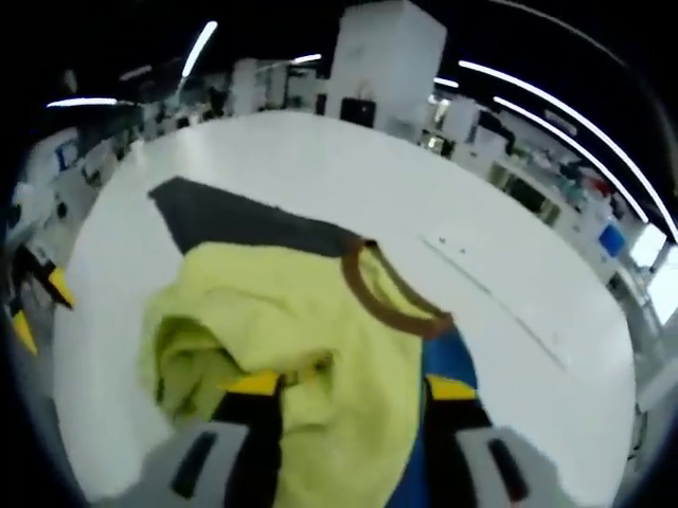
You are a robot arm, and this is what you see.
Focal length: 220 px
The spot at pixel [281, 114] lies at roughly 44.8 inches from the camera.
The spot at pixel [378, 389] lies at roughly 5.9 inches from the camera.
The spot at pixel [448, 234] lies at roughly 13.1 inches from the camera.
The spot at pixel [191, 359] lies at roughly 4.9 inches from the camera.
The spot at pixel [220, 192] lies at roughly 12.7 inches from the camera.
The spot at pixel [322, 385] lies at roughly 5.5 inches from the camera.
